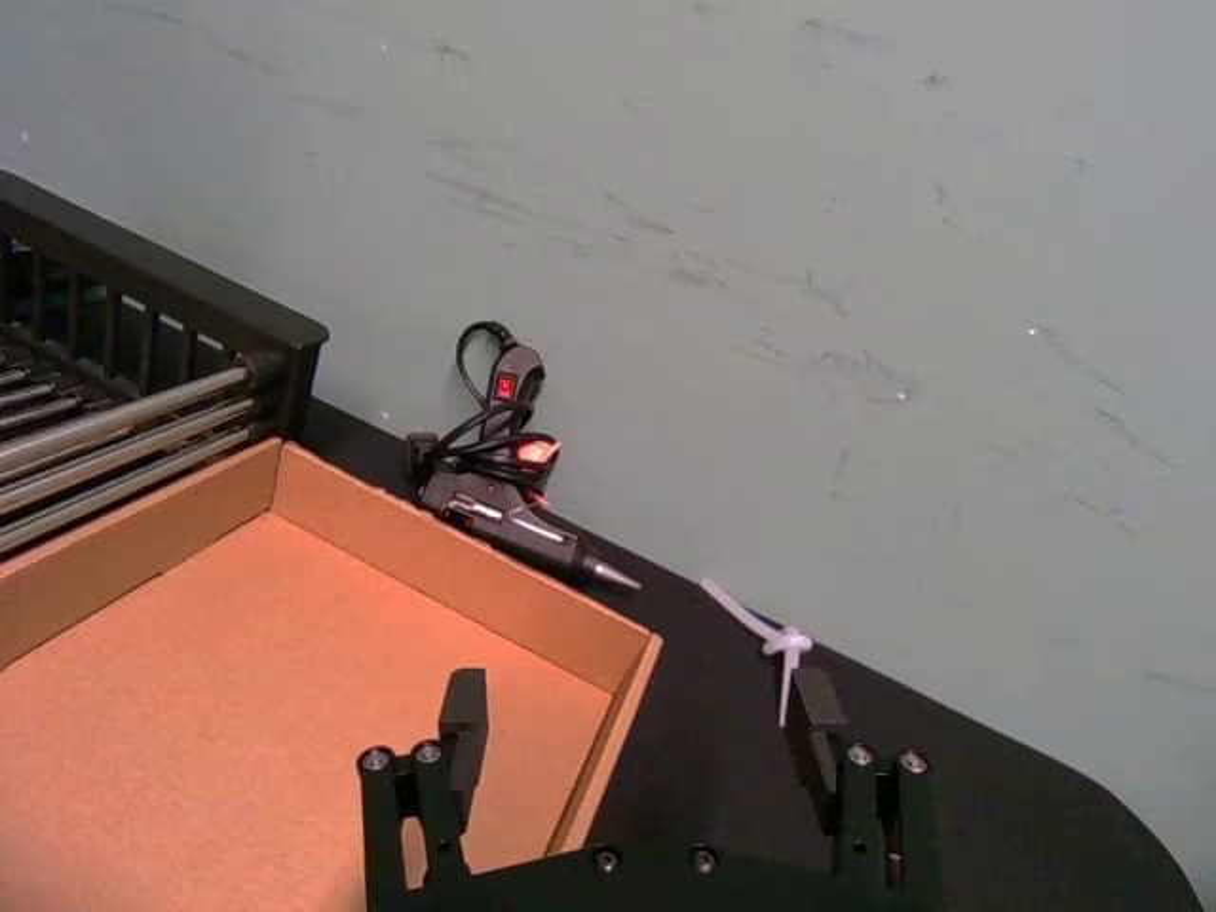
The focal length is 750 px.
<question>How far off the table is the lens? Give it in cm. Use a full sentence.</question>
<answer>The camera is 23.8 cm above the table.</answer>
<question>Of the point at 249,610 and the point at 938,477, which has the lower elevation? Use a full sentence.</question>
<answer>The one that's lower is the point at 249,610.</answer>
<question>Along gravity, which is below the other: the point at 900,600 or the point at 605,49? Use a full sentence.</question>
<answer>Of the point at 900,600 and the point at 605,49, the point at 900,600 is lower.</answer>
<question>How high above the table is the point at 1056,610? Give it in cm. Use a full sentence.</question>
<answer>Measured up from the table, the point at 1056,610 is at 8.3 cm.</answer>
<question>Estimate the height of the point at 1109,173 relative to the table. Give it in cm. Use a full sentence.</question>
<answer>Measured up from the table, the point at 1109,173 is at 27.1 cm.</answer>
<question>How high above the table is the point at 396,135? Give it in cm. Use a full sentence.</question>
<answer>Measured up from the table, the point at 396,135 is at 16.8 cm.</answer>
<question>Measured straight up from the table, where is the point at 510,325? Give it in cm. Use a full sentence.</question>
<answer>Measured up from the table, the point at 510,325 is at 9.8 cm.</answer>
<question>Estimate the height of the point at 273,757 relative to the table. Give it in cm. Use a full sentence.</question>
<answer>The point at 273,757 is 0.0 cm above the table.</answer>
